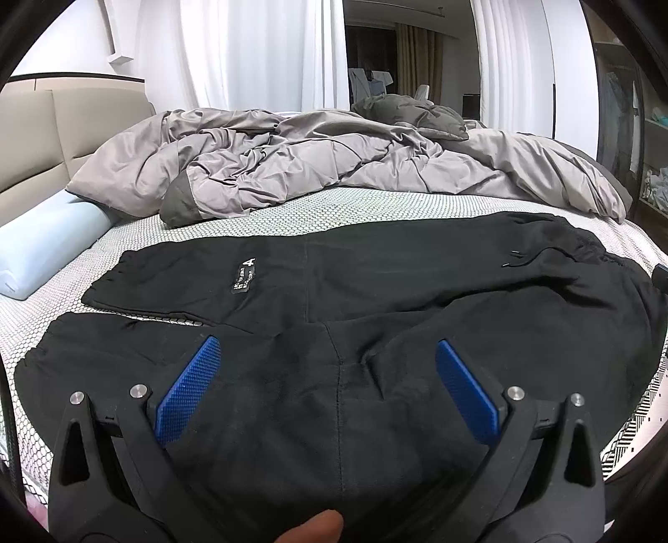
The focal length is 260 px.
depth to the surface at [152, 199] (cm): 50.1
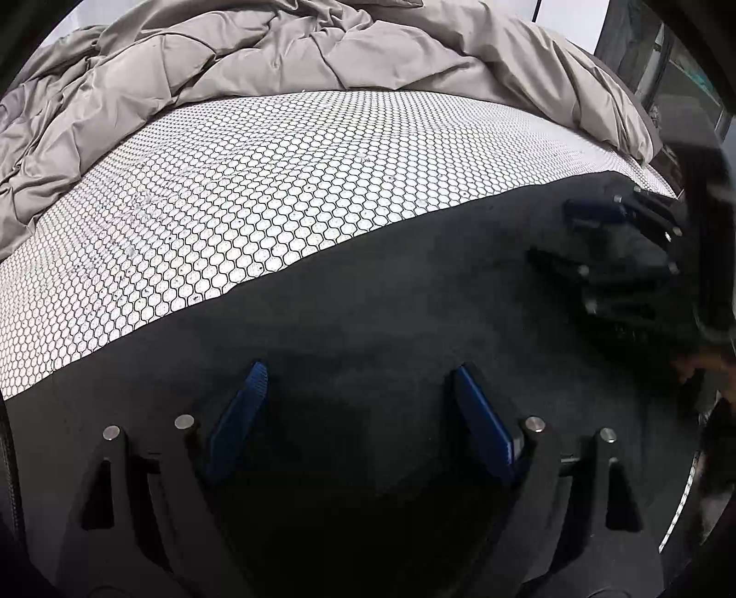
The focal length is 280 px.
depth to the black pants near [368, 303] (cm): 12.5
